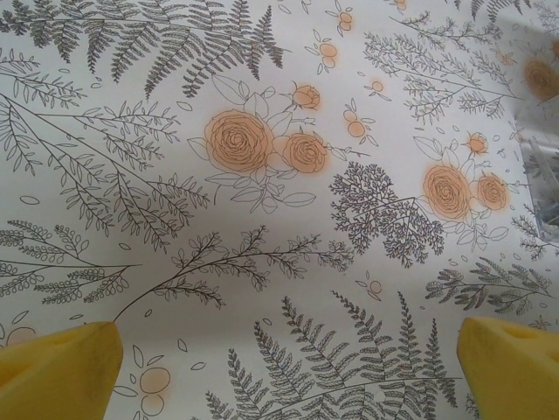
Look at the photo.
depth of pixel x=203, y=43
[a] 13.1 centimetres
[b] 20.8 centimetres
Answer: b
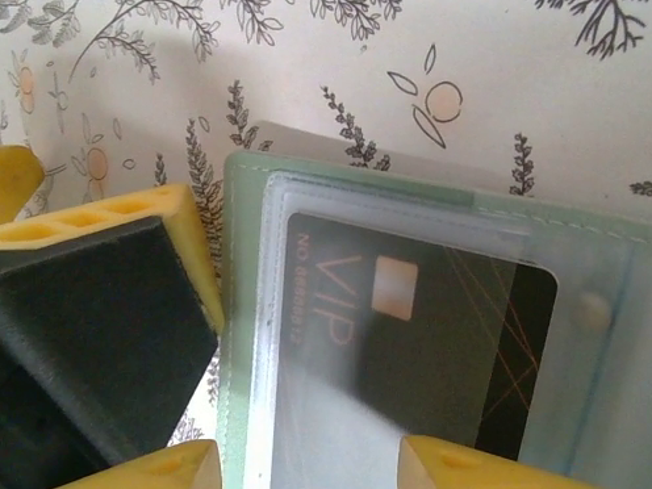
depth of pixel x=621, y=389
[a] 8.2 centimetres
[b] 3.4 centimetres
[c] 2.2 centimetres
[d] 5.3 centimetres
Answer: a
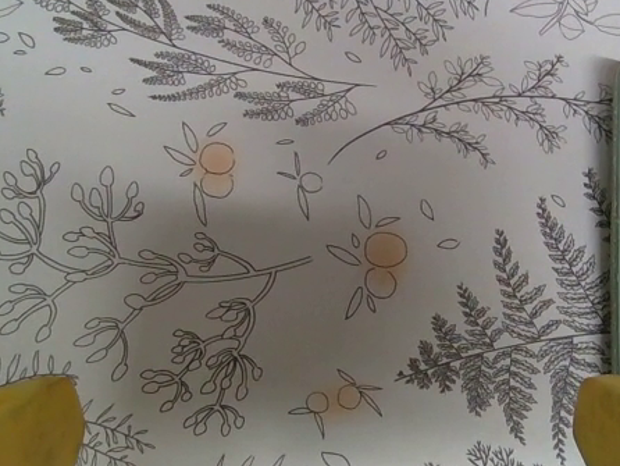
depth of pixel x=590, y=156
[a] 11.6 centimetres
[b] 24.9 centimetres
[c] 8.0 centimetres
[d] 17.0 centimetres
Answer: d
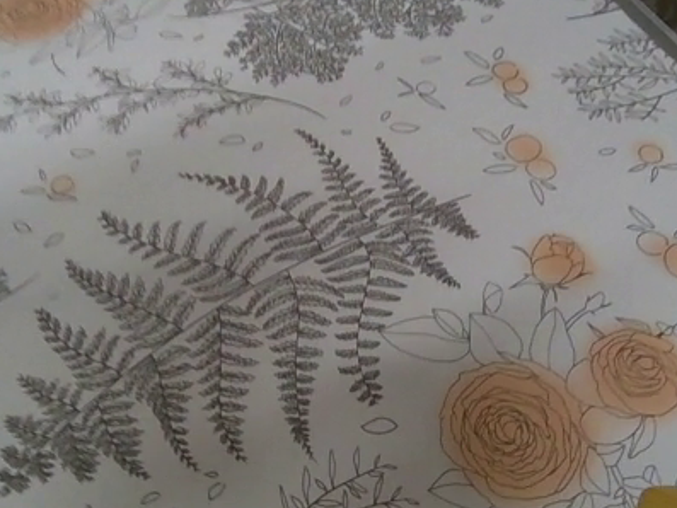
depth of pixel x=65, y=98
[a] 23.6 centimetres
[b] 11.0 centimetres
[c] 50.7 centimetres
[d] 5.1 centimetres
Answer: a
